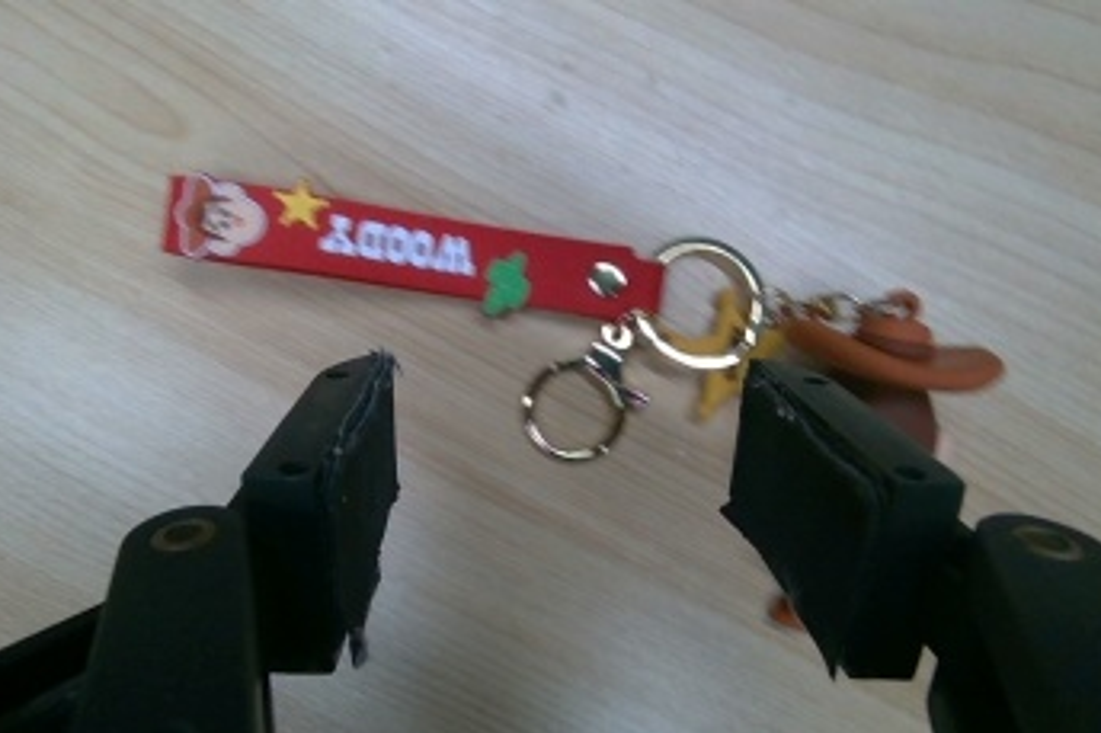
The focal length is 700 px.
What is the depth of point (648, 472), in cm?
16.1
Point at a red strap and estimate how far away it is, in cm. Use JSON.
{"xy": [248, 225], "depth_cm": 14.5}
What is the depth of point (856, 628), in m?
0.08
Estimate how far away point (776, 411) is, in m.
0.09
